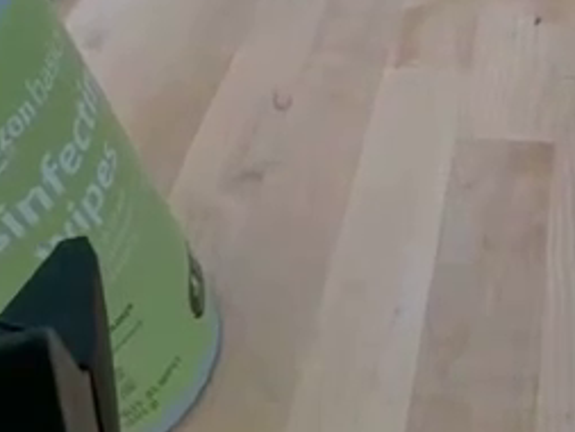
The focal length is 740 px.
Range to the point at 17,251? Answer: The point at 17,251 sits about 20.4 cm away.
